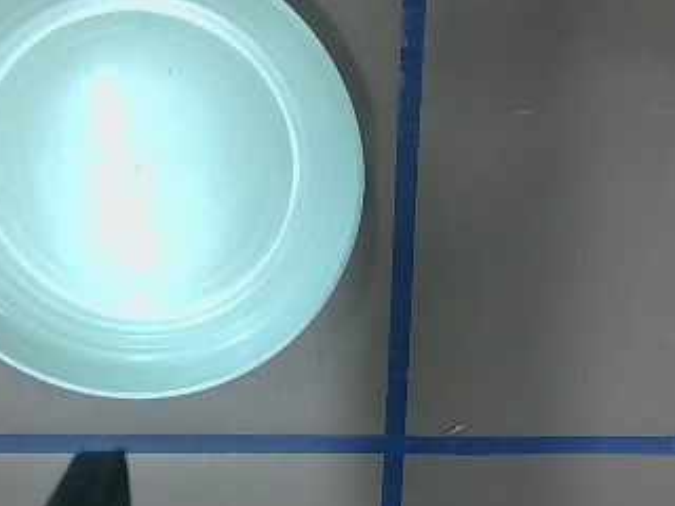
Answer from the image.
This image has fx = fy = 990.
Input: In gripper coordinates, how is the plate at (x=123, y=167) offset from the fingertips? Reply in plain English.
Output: The three-part move needed to put the fingertips on the plate is 4.6 in left, 0.4 in up and 10.7 in forward.
